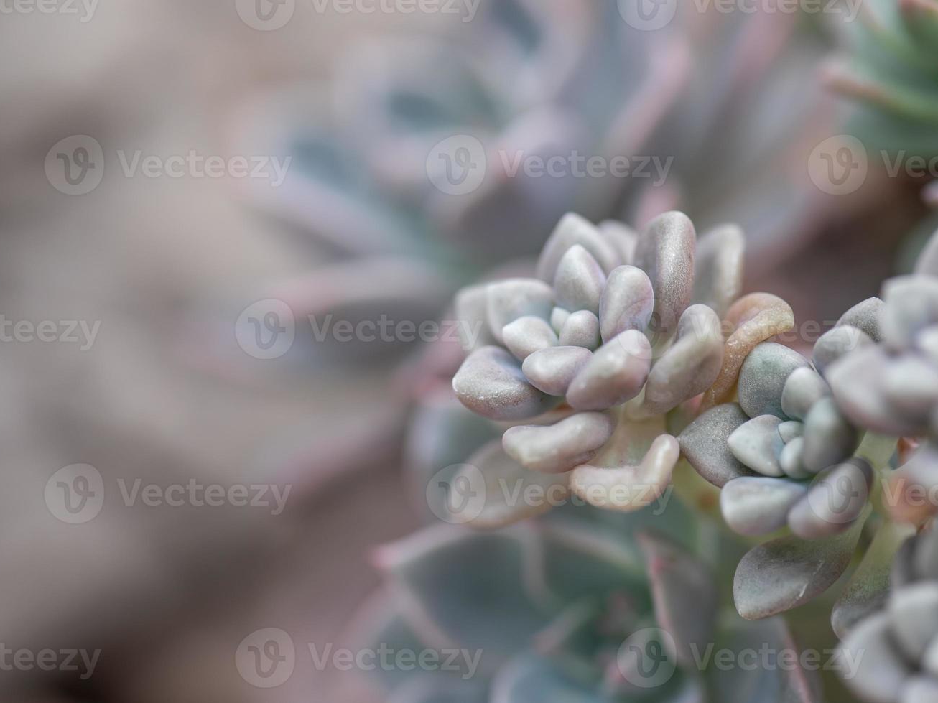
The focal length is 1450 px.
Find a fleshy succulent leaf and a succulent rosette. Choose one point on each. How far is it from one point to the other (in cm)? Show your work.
Fleshy succulent leaf: at (791, 572), depth ≈ 12.4 cm
Succulent rosette: at (605, 360), depth ≈ 12.0 cm
Gap in the image plane ≈ 2.4 cm
Depth gap = 12.4 - 12.0 = 0.4 cm
Distance = sqrt(gap in the image plane^2 + depth gap^2) = sqrt(2.4^2 + 0.4^2) = 2.4 cm
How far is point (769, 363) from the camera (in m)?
0.123
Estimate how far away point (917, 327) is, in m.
0.110
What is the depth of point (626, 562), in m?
0.164
